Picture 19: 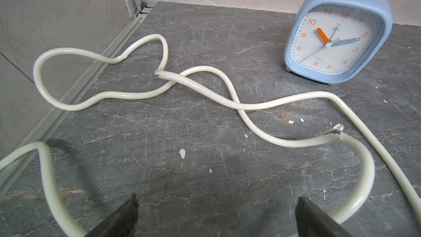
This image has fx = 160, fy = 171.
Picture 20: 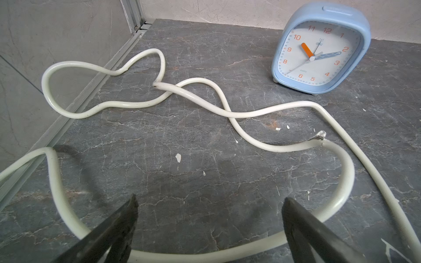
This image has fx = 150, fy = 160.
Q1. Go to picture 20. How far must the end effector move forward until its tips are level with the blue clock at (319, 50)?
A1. 14.6 cm

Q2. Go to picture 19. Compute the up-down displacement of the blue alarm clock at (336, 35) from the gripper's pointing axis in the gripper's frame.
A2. 8.4 cm up

